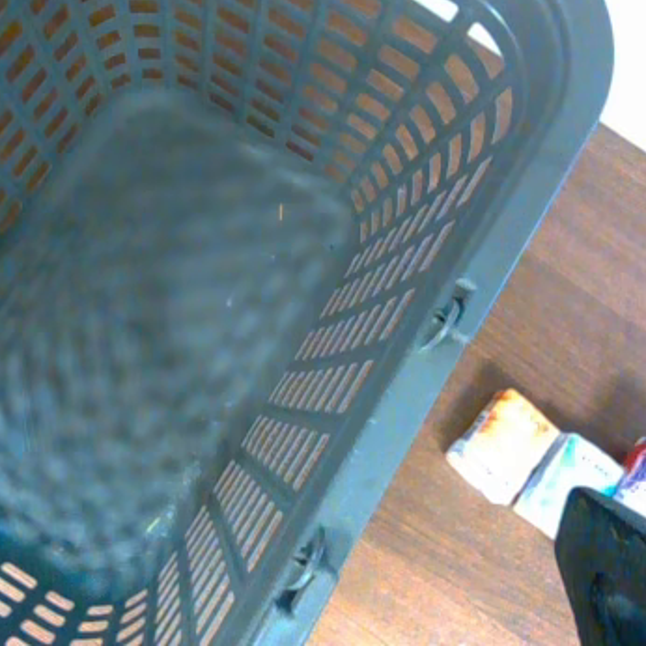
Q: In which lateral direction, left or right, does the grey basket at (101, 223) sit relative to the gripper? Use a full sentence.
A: To bring the tool in line with the grey basket, nudge it left.
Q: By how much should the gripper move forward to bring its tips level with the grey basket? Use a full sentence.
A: Moving straight along its axis, the tool tip reaches the level of the grey basket after 0.382 m.
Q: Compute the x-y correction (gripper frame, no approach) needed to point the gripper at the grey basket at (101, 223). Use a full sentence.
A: The in-plane displacement from the gripper axis to the grey basket at (101, 223) amounts to 0.125 m left and 0.074 m down.
